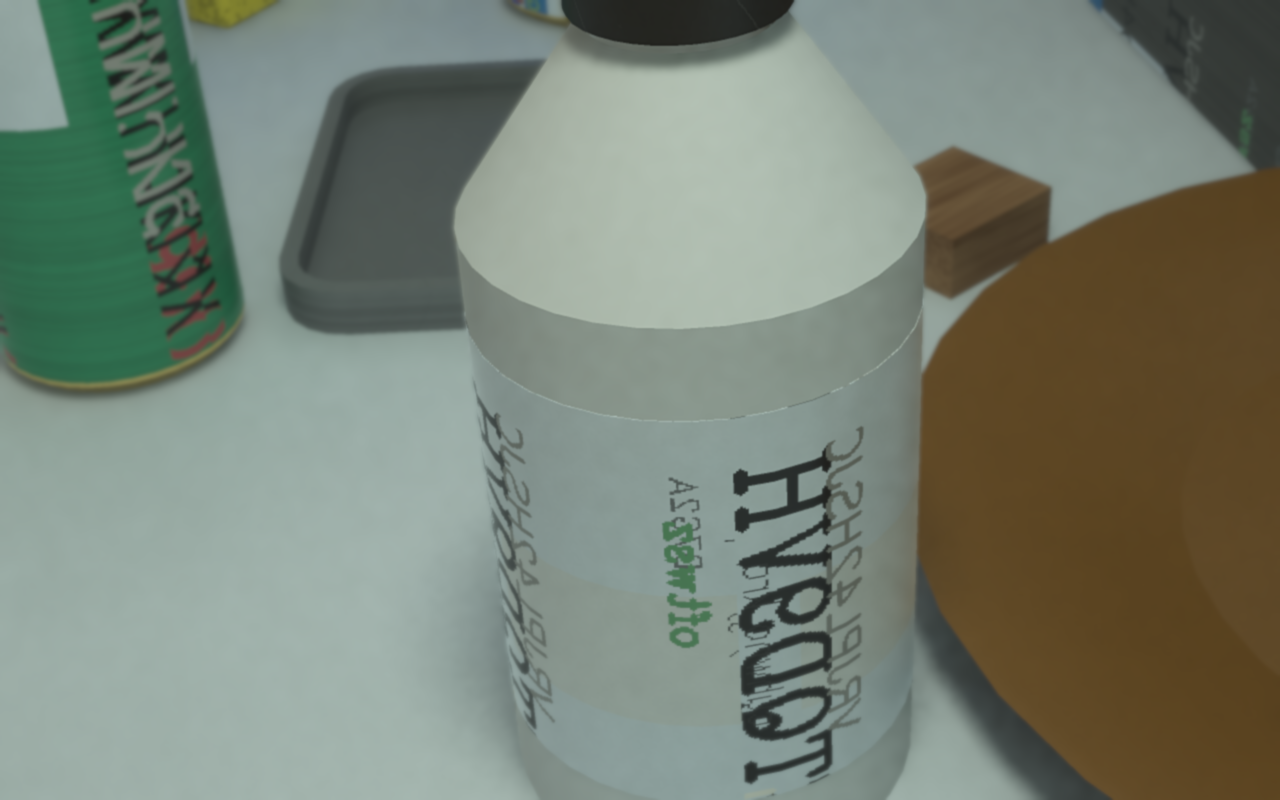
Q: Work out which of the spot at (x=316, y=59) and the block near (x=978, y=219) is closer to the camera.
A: The block near (x=978, y=219)
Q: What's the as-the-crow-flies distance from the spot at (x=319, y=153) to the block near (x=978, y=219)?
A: 0.161 m
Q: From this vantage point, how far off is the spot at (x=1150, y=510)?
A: 0.348 m
